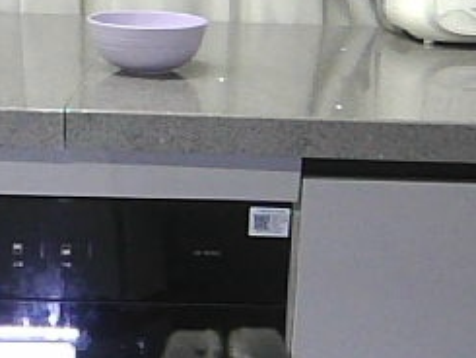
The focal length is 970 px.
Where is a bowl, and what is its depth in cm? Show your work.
Position in the image: (136, 39)
Opposite edges: (96, 41), (201, 41)
Size in the image = 201 - 96 = 105 px
Actual size: about 11.3 cm
Distance from the camera = focal length * actual size / size in the image = 970 * 11.3 / 105 = 104.4 cm
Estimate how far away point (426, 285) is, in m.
0.97
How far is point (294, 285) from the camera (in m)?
0.97
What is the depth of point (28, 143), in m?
0.90
